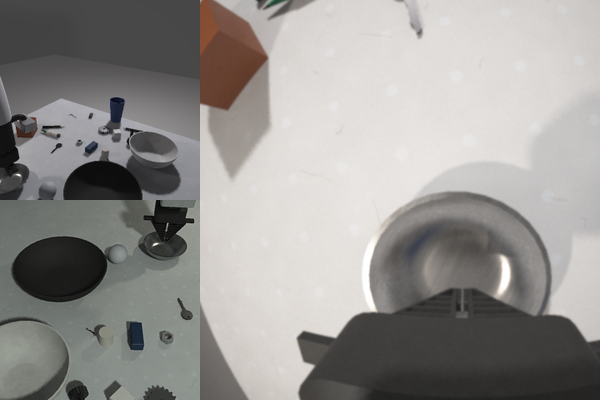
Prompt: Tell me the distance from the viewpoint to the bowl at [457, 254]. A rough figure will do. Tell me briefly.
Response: That's 15 cm.

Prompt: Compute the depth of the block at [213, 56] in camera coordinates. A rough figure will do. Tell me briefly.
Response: The camera is 14 cm from the block at [213, 56].

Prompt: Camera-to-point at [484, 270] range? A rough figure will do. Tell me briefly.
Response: About 15 cm from the camera.

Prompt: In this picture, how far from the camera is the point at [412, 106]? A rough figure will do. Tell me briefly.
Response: Somewhere near 15 cm.

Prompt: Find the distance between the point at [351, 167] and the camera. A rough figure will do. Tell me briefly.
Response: Maybe 17 cm.

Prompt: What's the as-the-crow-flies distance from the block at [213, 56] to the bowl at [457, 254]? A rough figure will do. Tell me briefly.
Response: That's roughly 20 cm.

